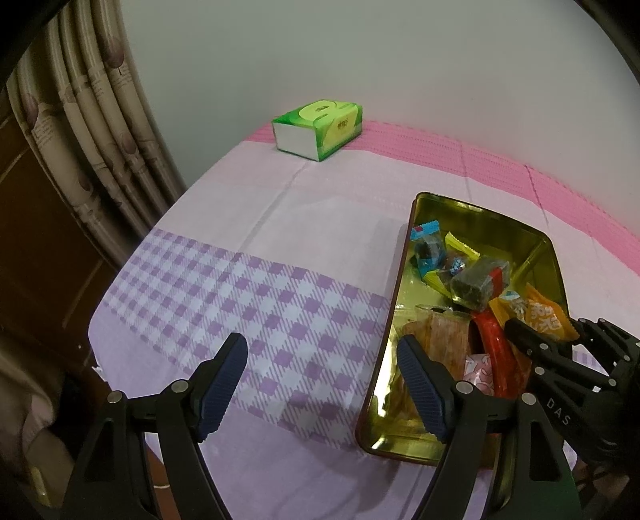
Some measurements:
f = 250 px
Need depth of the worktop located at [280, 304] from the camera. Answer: 0.214 metres
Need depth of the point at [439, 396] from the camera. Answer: 0.066 metres
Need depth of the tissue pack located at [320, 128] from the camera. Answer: 0.309 metres
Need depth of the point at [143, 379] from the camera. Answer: 0.176 metres
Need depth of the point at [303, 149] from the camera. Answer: 0.347 metres
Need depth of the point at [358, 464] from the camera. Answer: 0.134 metres
